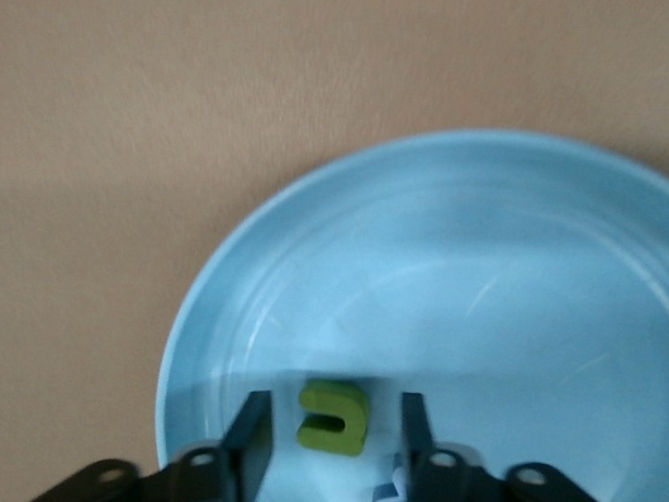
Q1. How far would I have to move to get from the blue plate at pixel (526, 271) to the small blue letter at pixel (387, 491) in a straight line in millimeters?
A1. Around 92 millimeters.

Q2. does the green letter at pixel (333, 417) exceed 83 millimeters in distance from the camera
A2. Yes.

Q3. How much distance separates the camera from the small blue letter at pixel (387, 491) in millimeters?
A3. Maybe 173 millimeters.

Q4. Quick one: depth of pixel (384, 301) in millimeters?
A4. Its depth is about 165 millimeters.

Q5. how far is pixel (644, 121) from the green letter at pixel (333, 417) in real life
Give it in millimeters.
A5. Approximately 141 millimeters.

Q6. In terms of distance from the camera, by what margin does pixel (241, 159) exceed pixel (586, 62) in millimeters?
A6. Close to 24 millimeters.

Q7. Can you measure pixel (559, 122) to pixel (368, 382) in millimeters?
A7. That's roughly 107 millimeters.

